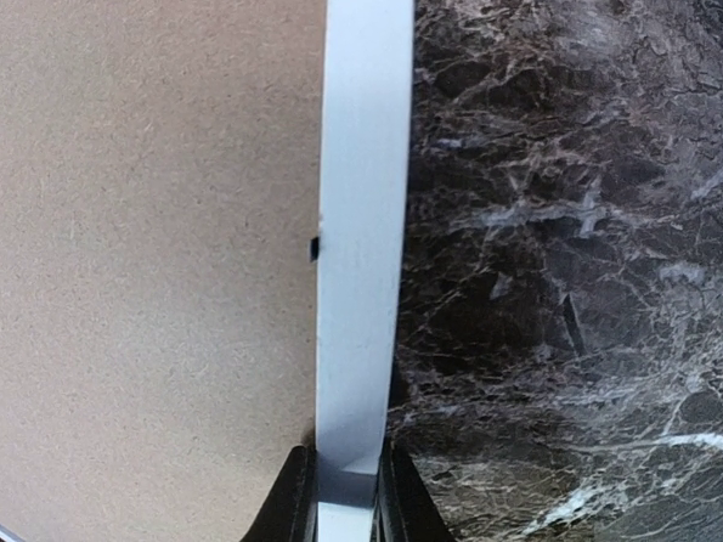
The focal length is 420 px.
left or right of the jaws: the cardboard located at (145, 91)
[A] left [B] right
[A] left
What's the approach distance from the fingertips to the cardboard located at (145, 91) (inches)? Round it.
1 inch
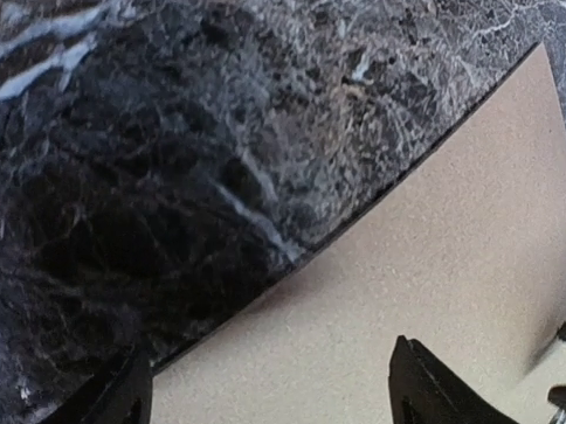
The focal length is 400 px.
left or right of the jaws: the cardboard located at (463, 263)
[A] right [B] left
[A] right
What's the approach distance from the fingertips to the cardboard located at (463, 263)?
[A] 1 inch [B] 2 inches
[B] 2 inches
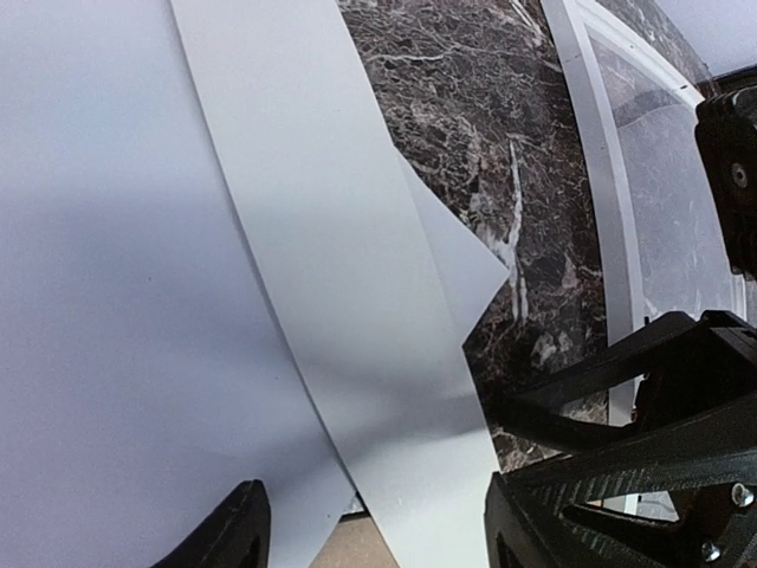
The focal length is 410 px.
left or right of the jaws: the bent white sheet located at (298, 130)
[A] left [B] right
[A] left
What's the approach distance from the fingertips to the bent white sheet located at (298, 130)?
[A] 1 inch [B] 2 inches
[B] 2 inches
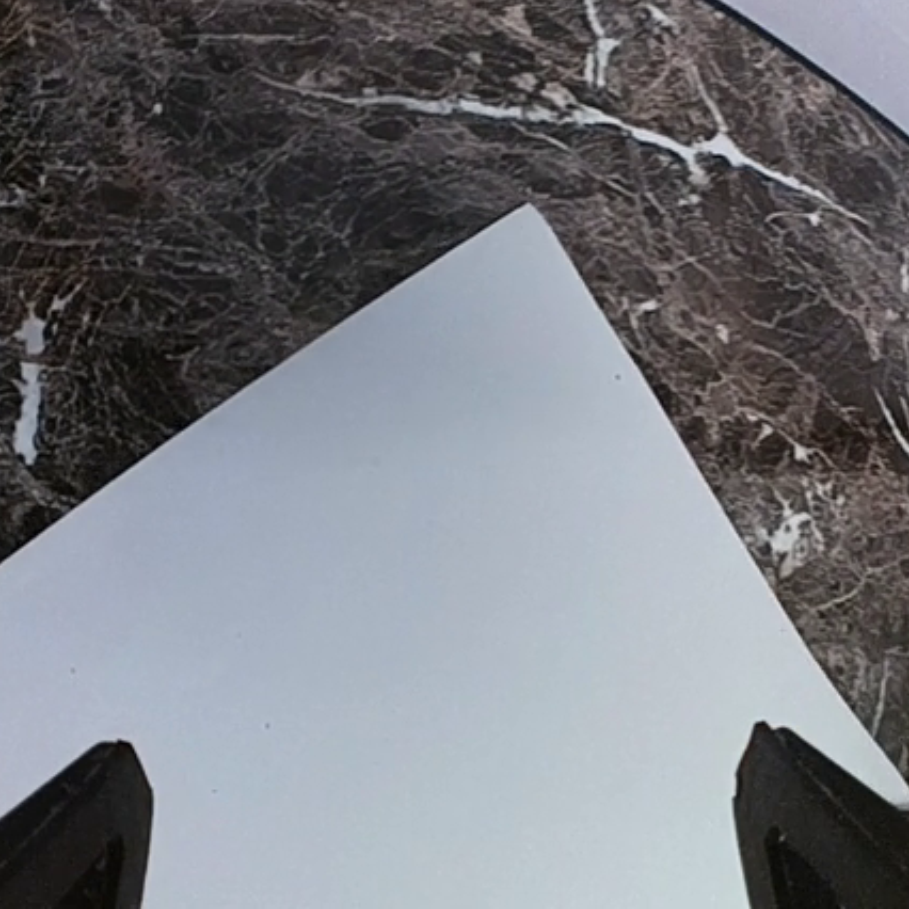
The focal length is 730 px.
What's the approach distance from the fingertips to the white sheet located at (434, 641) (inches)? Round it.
4 inches
